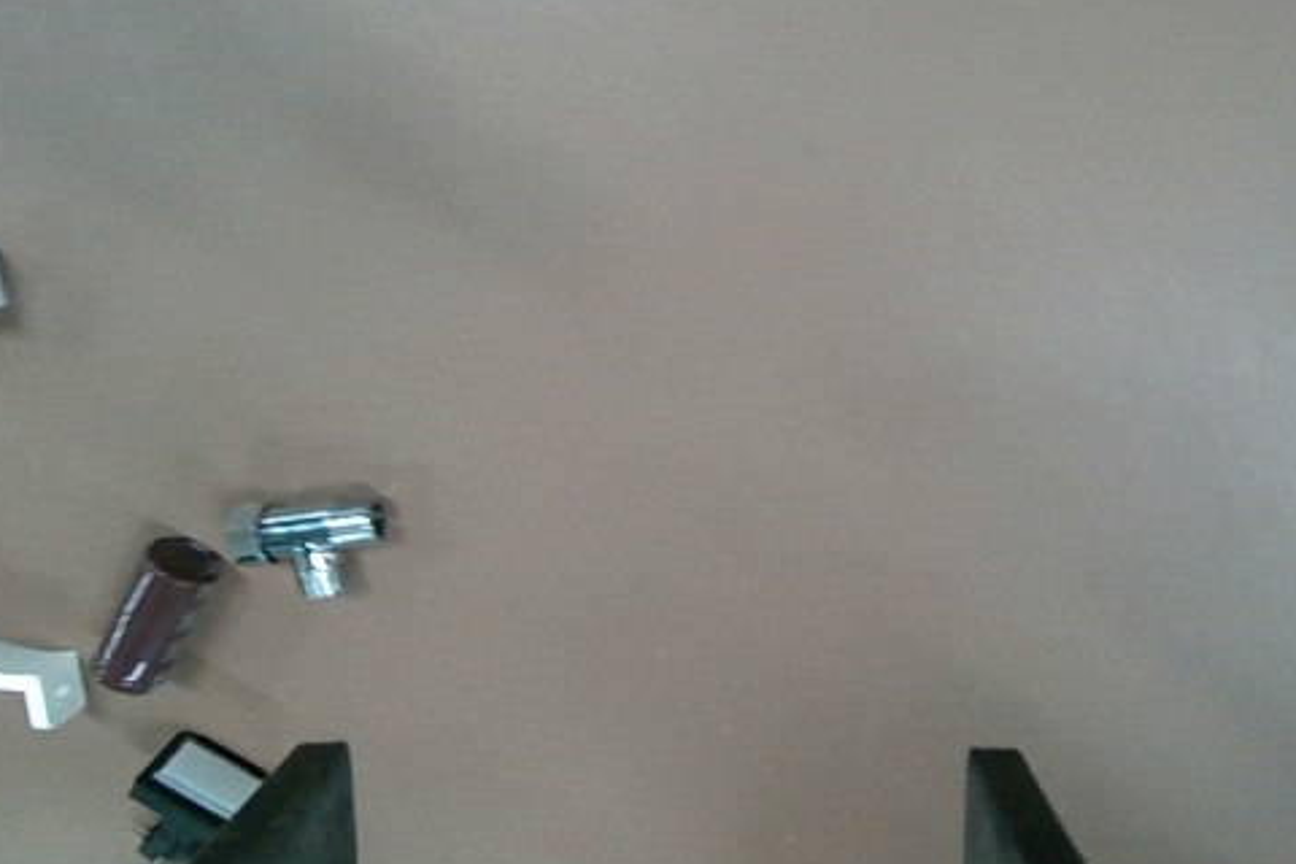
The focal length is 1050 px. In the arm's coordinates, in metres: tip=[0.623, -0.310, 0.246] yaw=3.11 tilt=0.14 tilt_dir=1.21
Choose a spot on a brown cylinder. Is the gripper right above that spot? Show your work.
Brown cylinder: at (155, 614)
Spot straight below the gripper: (726, 432)
Offset right in the picture ≈ -0.229 m
Offset up in the picture ≈ -0.068 m
Picture right, in the arm's axes = (cos(yaw), sin(yaw)) = (cos(3.11), sin(3.11)) = (-1.000, 0.032)
Picture up, in the arm's axes = (-sin(yaw), cos(yaw)) = (-0.032, -1.000)
Move = offset right * picture right + offset up * picture up = -0.229 * (-1.000, 0.032) + (-0.068) * (-0.032, -1.000) = (0.231, 0.061) m
New position = tip + move = (0.623, -0.310) + (0.231, 0.061) = (0.854, -0.249) m
Length of the move = sqrt(0.231^2 + 0.061^2) = 0.239 m
Lined up (within 0.02 m)? 0.239 >= 0.02, so no
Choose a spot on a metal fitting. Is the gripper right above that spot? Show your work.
Metal fitting: at (314, 535)
Spot straight below the gripper: (726, 432)
Offset right in the picture ≈ -0.161 m
Offset up in the picture ≈ -0.036 m
Picture right, in the arm's axes = (cos(yaw), sin(yaw)) = (cos(3.11), sin(3.11)) = (-1.000, 0.032)
Picture up, in the arm's axes = (-sin(yaw), cos(yaw)) = (-0.032, -1.000)
Move = offset right * picture right + offset up * picture up = -0.161 * (-1.000, 0.032) + (-0.036) * (-0.032, -1.000) = (0.162, 0.031) m
New position = tip + move = (0.623, -0.310) + (0.162, 0.031) = (0.785, -0.279) m
Length of the move = sqrt(0.162^2 + 0.031^2) = 0.165 m
Lined up (within 0.02 m)? 0.165 >= 0.02, so no
